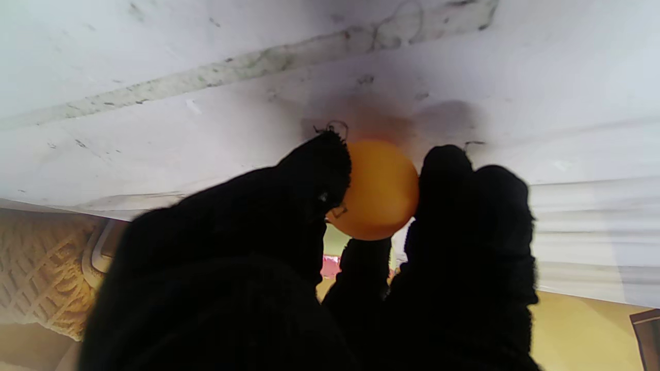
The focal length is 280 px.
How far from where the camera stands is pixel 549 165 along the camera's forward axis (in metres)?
0.11

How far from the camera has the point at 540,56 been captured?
73 millimetres

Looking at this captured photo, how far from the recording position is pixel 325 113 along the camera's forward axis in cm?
10.7

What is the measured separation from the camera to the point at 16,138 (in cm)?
17.3

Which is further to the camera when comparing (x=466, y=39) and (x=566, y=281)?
(x=566, y=281)

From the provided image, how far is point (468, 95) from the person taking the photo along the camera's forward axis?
88mm

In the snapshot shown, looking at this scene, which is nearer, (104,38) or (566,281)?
(104,38)

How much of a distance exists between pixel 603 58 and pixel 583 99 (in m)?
0.01

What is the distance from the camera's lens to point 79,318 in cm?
37.5

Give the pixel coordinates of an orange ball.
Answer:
(378,190)

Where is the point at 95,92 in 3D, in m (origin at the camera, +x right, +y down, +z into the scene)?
(-0.098, -0.040, 0.117)

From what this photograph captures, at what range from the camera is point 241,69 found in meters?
0.09

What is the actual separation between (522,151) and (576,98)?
0.03 meters

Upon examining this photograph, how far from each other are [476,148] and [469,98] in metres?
0.03

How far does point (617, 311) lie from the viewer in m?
0.38

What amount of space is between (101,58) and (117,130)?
56 mm

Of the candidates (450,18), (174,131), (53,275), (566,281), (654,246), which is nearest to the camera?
(450,18)

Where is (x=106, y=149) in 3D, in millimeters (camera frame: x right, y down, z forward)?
(-133, -23, 167)
